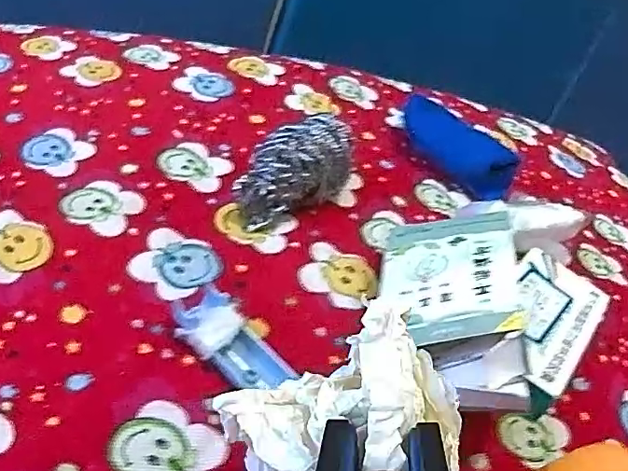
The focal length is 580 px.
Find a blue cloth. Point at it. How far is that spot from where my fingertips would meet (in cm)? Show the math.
Where the fingertips would meet: pixel (385, 438), depth: about 13.1 cm
Blue cloth: pixel (470, 157), depth: about 33.5 cm
Forward = object depth - fingertip depth = 33.5 - 13.1 = 20.4 cm
Right of the fingertips: about 5.0 cm
Down from the fingertips: about -11.3 cm
Total distance = sqrt(forward^2 + right^2 + down^2) = sqrt(20.4^2 + 5.0^2 + (-11.3)^2) = 23.9 cm
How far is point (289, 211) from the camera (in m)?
0.278
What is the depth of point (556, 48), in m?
0.759
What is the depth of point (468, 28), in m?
0.685
